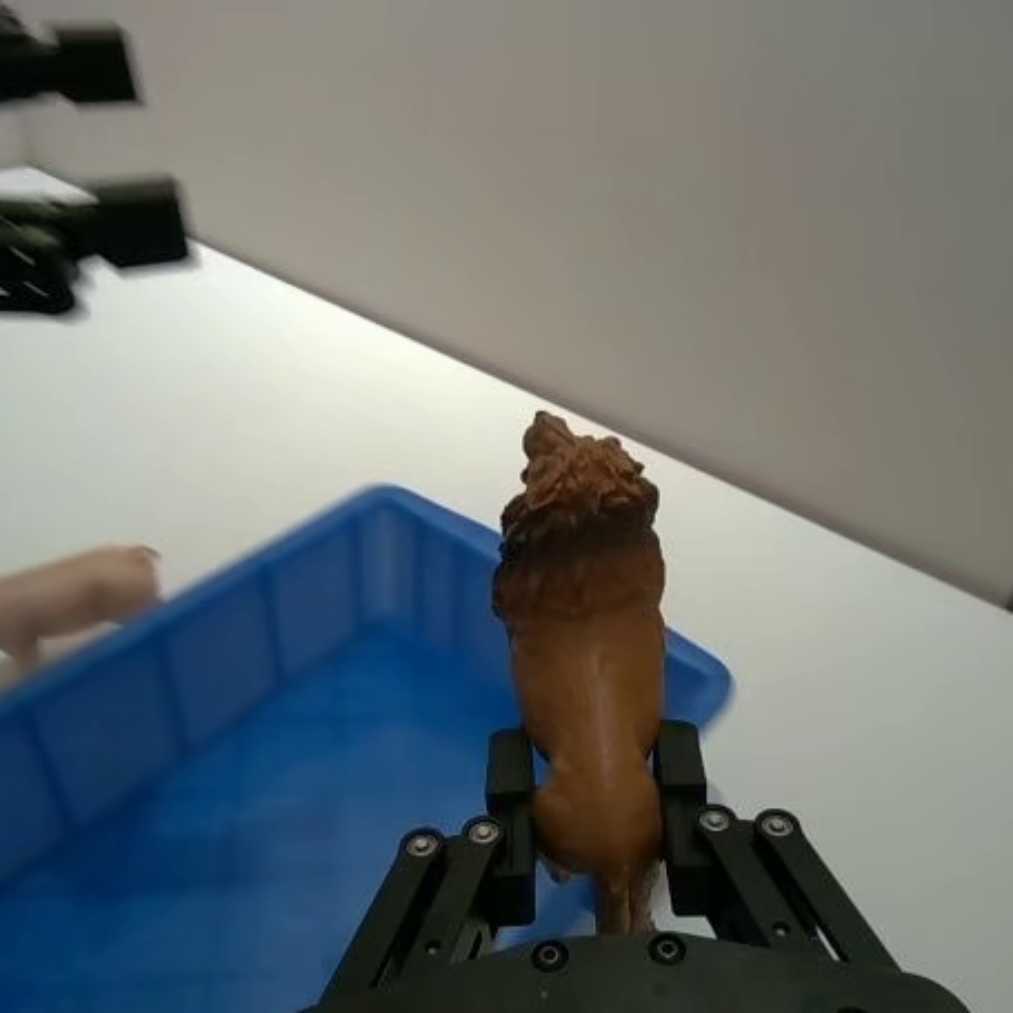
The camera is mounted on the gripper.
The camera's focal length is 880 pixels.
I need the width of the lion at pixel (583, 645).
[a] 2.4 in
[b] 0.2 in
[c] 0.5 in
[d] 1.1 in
d

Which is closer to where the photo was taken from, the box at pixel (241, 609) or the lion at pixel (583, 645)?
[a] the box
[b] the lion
b

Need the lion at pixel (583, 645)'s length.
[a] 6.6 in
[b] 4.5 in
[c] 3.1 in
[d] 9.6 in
c

